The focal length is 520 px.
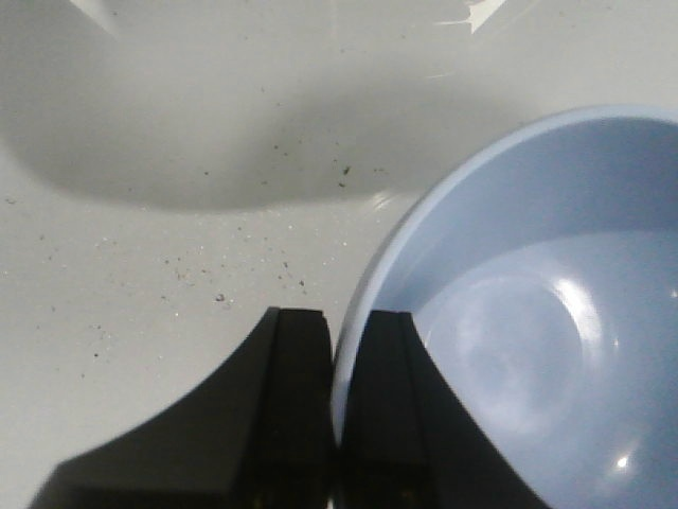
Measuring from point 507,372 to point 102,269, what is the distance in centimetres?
13.4

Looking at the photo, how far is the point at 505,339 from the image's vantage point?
168mm

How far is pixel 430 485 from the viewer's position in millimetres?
69

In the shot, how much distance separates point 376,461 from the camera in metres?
0.072

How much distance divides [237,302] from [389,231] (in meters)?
0.055

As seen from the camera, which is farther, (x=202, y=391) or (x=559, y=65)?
(x=559, y=65)

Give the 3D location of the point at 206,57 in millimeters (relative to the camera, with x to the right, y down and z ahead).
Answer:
(-43, -56, 168)

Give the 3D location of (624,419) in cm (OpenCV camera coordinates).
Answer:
(8.9, 5.9, 16.4)

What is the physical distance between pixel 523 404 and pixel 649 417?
0.037 metres

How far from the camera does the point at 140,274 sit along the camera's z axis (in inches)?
6.57

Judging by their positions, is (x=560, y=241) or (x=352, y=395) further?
(x=560, y=241)

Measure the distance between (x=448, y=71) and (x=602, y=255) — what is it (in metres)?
0.076

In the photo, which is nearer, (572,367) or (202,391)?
(202,391)

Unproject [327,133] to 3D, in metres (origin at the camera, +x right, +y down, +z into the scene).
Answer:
(-0.004, -0.032, 0.171)

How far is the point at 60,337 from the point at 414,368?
124 millimetres

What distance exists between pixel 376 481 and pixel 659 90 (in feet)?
0.564

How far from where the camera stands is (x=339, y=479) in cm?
8.4

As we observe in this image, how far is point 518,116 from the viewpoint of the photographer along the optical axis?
0.176 meters

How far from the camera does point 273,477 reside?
0.071m

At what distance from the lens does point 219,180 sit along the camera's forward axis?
0.554 feet

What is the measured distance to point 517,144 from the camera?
12.5 centimetres
